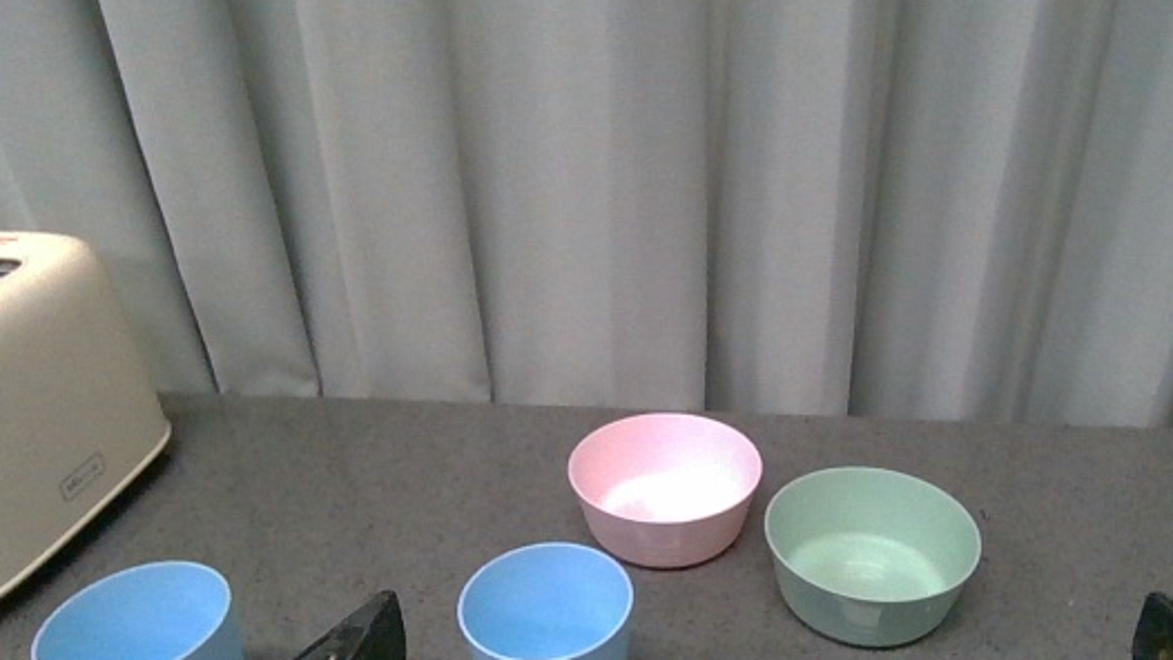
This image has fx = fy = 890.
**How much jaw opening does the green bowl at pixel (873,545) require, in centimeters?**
Somewhere near 11.7 centimeters.

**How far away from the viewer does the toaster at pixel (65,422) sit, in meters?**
Roughly 0.543 meters from the viewpoint.

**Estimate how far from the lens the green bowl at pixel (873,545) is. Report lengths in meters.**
Approximately 0.549 meters.

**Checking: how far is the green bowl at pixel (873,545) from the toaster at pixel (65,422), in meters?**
~0.504 meters

